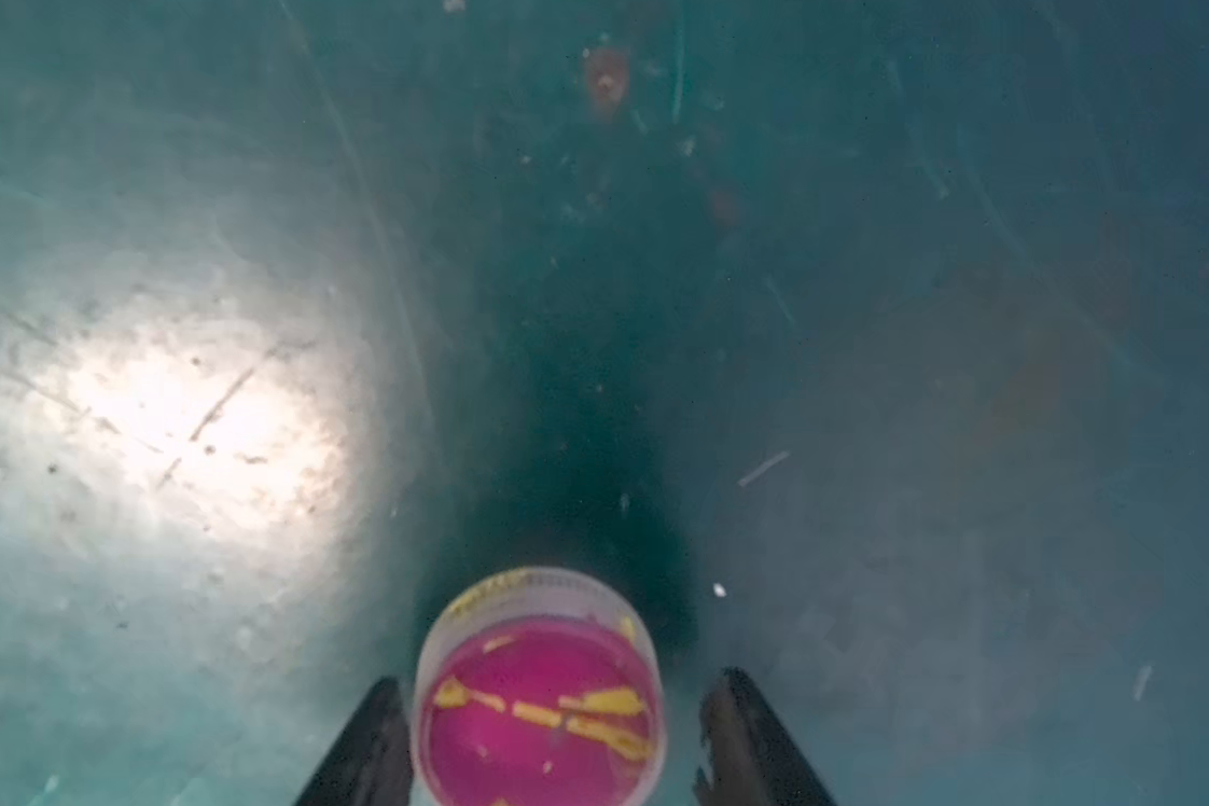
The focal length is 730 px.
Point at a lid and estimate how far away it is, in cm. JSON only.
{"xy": [540, 724], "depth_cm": 8.4}
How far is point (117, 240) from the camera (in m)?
0.088
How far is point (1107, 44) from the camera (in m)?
0.088
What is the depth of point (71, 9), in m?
0.082
